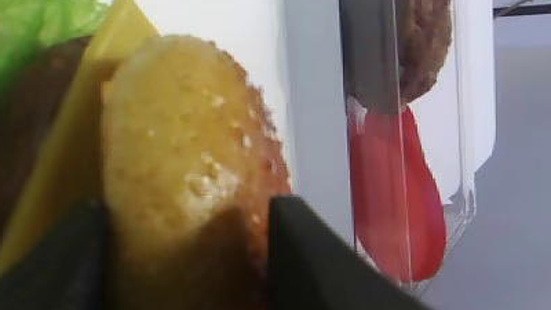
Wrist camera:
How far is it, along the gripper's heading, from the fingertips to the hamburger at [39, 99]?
2.1 cm
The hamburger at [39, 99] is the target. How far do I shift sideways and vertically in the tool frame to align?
2.8 cm left / 2.5 cm up
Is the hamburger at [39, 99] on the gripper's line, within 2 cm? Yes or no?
no
